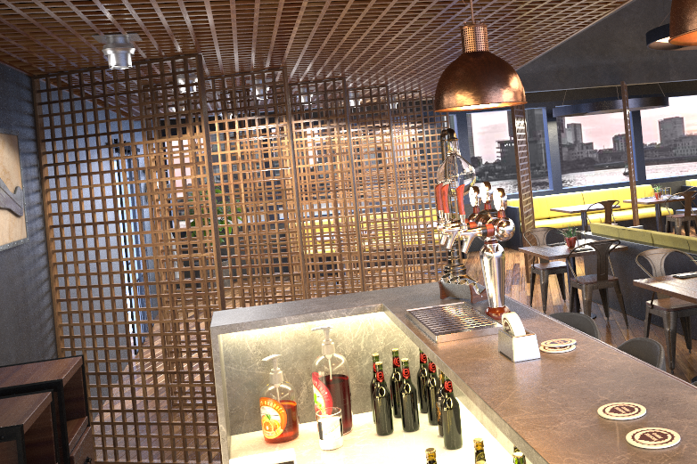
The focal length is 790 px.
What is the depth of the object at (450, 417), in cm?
262.0
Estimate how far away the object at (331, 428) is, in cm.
272.5
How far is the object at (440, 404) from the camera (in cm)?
273.8
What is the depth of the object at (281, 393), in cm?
285.8
